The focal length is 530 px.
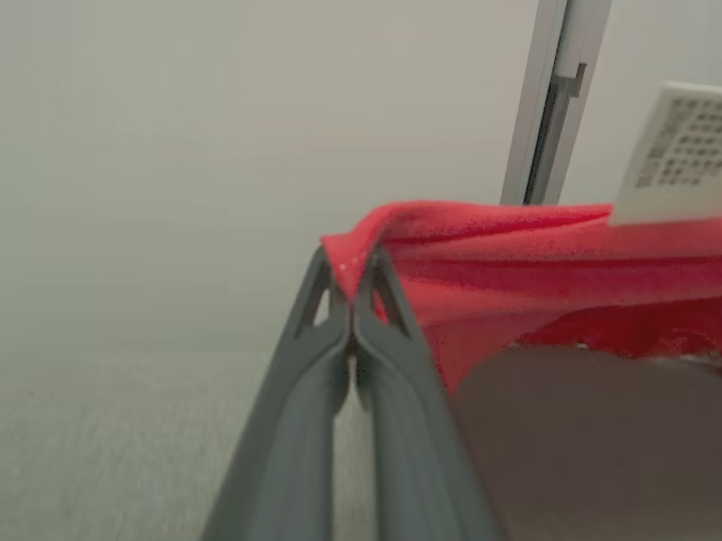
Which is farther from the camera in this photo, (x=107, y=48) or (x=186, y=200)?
(x=186, y=200)

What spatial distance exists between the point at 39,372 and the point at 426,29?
0.411 m

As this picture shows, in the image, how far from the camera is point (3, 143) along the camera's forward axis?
18.84 inches

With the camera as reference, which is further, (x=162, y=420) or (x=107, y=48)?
(x=107, y=48)

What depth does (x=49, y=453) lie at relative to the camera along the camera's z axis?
10.56 inches

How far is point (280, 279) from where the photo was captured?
587mm

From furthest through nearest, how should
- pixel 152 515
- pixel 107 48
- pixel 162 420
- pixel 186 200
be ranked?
1. pixel 186 200
2. pixel 107 48
3. pixel 162 420
4. pixel 152 515

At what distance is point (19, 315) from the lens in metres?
0.579

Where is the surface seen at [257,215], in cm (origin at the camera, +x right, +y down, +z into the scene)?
(-10.6, -5.9, 54.6)

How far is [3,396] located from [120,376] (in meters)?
0.063

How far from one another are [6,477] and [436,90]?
0.440 meters

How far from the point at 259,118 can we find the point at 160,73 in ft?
0.314

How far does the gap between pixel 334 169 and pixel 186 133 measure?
0.482 feet

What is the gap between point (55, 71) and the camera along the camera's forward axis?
450 mm

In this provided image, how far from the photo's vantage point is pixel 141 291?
0.578 meters

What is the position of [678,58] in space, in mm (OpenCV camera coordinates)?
(326, -217, 509)

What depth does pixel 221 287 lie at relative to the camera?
58.5cm

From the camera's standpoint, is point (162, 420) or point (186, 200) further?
point (186, 200)

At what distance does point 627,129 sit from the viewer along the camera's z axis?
0.541 meters

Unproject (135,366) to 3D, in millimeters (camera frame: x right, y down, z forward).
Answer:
(-140, 59, 334)

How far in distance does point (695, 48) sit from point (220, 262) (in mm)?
540

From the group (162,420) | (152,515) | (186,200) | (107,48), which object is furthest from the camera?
(186,200)

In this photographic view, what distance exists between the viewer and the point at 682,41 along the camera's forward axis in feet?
1.643
